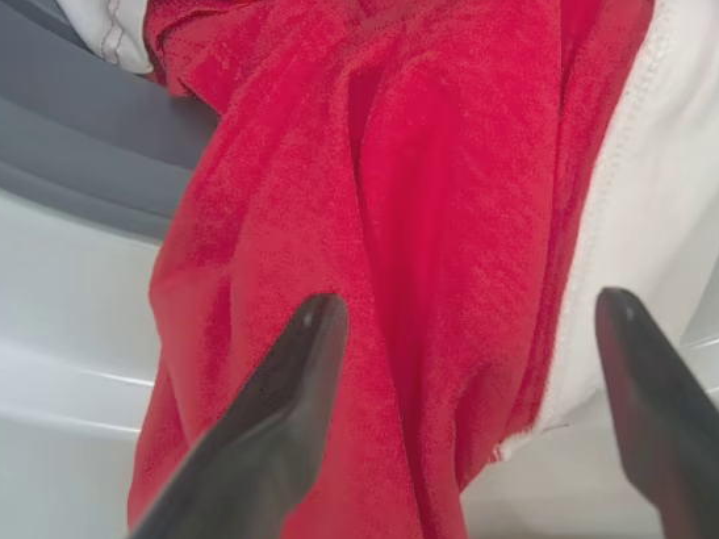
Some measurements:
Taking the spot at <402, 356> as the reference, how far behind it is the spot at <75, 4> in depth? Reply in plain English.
The additional distance from the camera to the spot at <75, 4>, beyond the spot at <402, 356>, is 0.053 meters.
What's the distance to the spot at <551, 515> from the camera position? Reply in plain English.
The camera is separated from the spot at <551, 515> by 0.307 meters.
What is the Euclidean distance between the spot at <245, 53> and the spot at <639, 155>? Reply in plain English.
The spot at <245, 53> and the spot at <639, 155> sit about 0.122 meters from each other.
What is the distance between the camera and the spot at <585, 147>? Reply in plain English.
The picture puts the spot at <585, 147> at a depth of 0.137 meters.
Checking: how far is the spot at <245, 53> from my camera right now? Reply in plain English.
The distance from the camera to the spot at <245, 53> is 0.198 meters.
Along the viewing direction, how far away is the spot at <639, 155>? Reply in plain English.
The camera sees the spot at <639, 155> at a depth of 0.136 meters.
